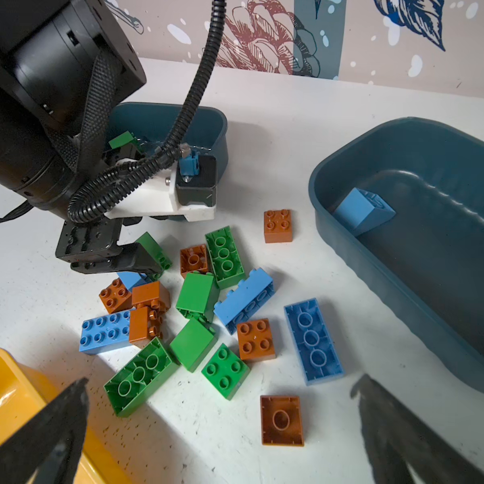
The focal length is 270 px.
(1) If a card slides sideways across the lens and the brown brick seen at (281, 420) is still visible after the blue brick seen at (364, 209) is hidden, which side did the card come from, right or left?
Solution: Right
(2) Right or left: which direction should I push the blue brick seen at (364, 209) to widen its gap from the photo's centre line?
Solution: Right
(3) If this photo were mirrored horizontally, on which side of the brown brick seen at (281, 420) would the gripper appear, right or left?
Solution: Right
